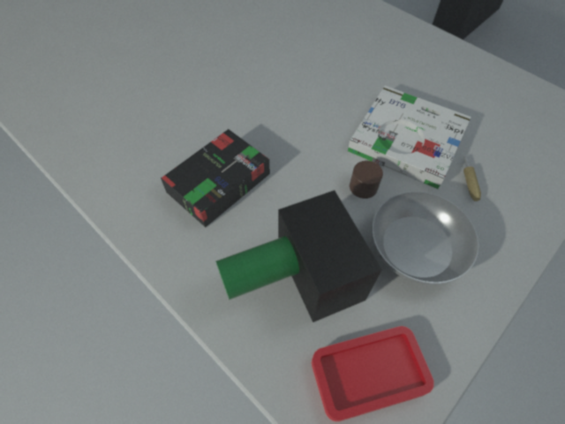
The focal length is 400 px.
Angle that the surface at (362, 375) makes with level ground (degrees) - 0 degrees
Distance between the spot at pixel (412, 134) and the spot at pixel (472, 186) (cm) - 8.7 cm
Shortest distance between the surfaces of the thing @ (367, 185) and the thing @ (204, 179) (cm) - 8.6 cm
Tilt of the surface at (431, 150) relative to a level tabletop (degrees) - 0 degrees
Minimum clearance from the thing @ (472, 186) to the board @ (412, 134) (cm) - 1.0 cm
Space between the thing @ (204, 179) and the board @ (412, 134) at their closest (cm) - 9.3 cm
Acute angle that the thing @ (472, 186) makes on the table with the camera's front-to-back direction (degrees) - 1 degree
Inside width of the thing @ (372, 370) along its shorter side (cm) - 4.1 cm
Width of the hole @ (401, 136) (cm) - 5.1 cm
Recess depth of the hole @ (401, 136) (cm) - 0.7 cm
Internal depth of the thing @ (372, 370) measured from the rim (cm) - 0.8 cm
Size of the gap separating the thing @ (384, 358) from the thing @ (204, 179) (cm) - 15.9 cm
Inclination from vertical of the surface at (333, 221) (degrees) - 90 degrees
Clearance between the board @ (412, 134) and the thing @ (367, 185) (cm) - 2.2 cm
